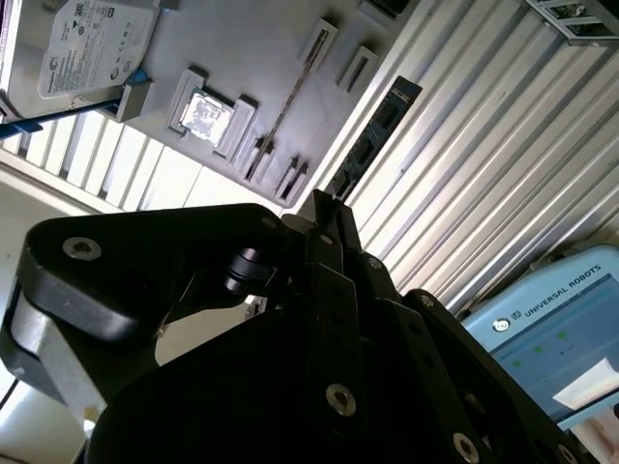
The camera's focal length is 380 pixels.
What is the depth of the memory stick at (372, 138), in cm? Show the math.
Physical size: about 5.1 cm
Endpoints: (335, 195), (410, 82)
Apparent size = sqrt((410 - 335)^2 + (195 - 82)^2) = 136 px
Distance from the camera = focal length * physical size / apparent size = 380 * 5.1 / 136 = 14.2 cm
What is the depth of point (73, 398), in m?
0.07
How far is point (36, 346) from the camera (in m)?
0.07
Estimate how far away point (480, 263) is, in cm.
39.6
